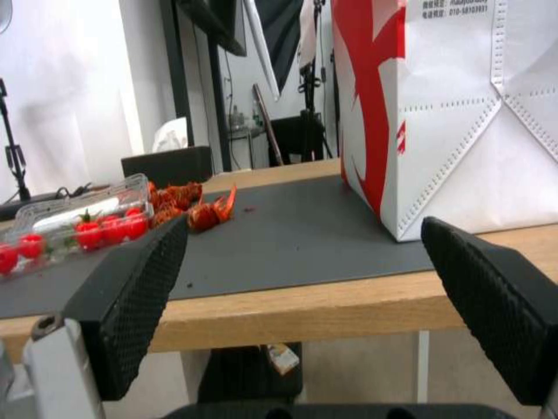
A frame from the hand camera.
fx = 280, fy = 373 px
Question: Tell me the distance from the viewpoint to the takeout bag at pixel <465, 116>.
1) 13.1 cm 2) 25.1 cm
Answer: 2

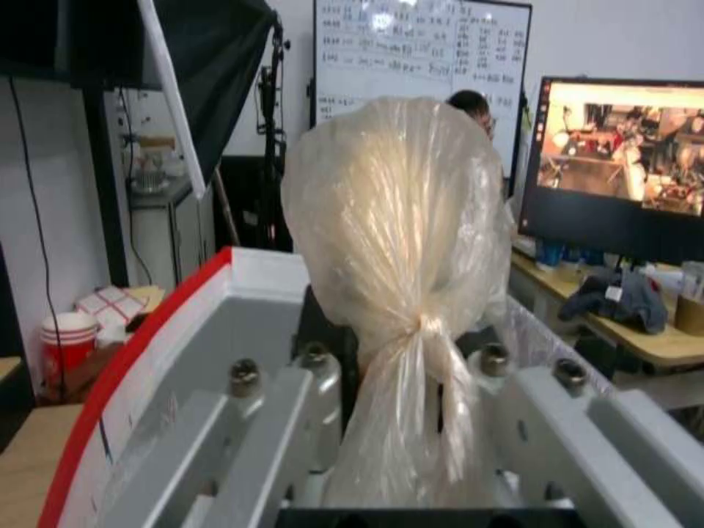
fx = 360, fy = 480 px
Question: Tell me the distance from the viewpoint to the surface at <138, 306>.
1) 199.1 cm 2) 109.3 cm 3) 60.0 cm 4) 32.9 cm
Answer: 2

